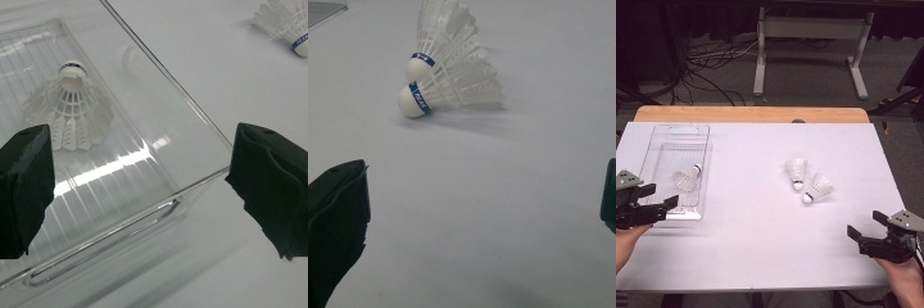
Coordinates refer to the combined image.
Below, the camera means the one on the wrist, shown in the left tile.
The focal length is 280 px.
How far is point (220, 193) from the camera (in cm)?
22.3
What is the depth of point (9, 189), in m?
0.074
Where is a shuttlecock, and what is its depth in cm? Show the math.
Position in the image: (69, 109)
Opposite edges: (45, 83), (101, 143)
Apparent size = √((101 - 45)² + (143 - 83)²) = 82 px
Actual size ≈ 6.7 cm
Depth = focal length · actual size / apparent size = 280 · 6.7 / 82 = 22.9 cm
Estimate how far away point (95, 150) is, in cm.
22.7
